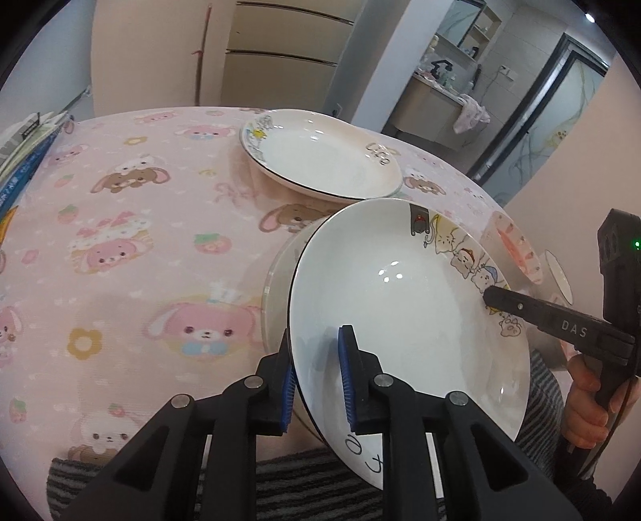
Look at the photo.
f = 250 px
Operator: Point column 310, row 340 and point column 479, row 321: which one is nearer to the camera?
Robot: Point column 310, row 340.
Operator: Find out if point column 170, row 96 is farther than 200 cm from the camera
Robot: No.
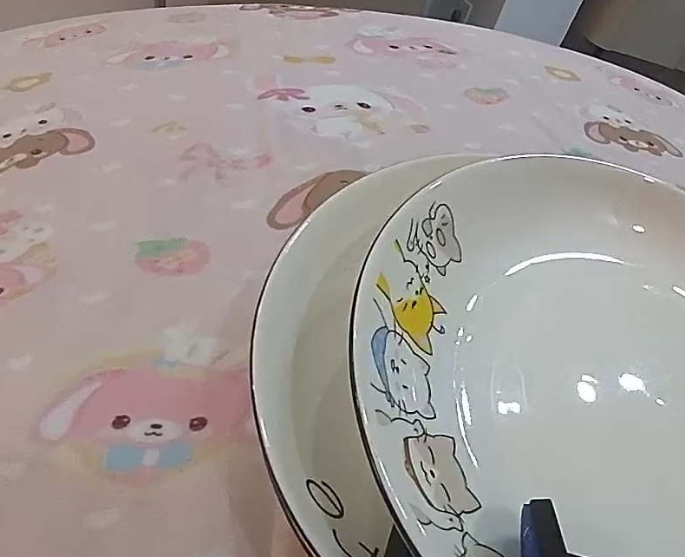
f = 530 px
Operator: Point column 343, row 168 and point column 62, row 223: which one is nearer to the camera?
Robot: Point column 62, row 223.
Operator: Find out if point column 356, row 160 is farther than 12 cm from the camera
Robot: Yes.
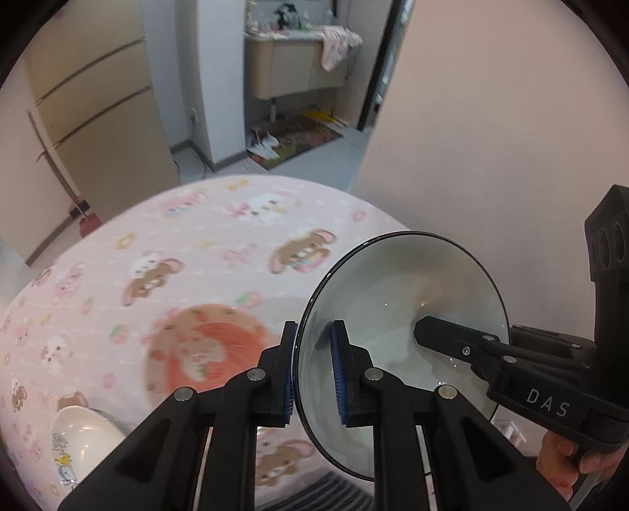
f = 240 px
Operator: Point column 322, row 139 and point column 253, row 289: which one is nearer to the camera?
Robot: Point column 253, row 289.
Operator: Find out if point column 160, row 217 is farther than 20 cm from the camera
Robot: Yes.
